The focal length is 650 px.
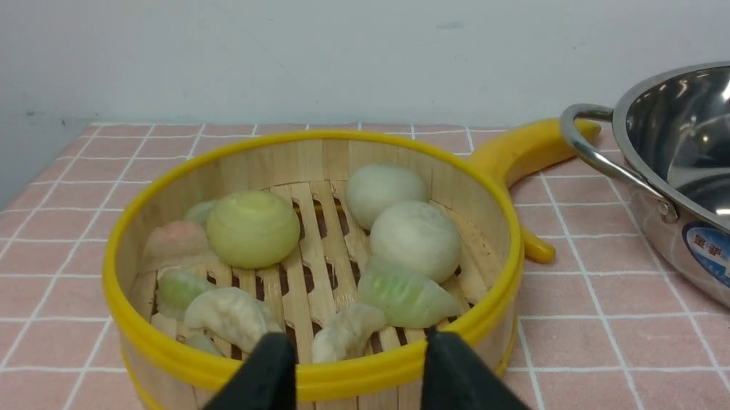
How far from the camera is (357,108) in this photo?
1.913 ft

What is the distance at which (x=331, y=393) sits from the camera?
0.838ft

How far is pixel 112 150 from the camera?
55.5cm

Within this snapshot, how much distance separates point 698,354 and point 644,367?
1.26 inches

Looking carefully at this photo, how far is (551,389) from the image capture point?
33.0 cm

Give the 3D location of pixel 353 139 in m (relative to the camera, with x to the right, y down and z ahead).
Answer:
(-0.008, -0.047, 0.466)

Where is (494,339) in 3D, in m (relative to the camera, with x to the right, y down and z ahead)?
(0.060, 0.063, 0.305)

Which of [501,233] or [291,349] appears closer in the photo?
[291,349]

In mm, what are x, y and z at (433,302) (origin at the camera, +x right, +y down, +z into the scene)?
(35, 50, 335)

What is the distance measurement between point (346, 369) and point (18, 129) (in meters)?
0.499

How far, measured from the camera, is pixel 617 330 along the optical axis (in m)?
0.364

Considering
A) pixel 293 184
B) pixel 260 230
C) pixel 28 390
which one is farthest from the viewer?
pixel 293 184

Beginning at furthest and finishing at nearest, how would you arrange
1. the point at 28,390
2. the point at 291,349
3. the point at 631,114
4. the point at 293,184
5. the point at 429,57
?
the point at 429,57 > the point at 293,184 > the point at 631,114 > the point at 28,390 > the point at 291,349

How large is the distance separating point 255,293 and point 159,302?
0.178 feet

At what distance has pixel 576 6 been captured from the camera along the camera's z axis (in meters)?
0.524

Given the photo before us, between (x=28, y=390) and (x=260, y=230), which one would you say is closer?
(x=28, y=390)

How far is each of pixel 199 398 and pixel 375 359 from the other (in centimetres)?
8.0

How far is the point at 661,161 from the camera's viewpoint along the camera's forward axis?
0.472m

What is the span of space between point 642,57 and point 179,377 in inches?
17.73

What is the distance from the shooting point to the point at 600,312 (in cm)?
37.7

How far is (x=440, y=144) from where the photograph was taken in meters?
0.555

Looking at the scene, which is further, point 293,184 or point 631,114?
point 293,184

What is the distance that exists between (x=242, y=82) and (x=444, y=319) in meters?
0.326
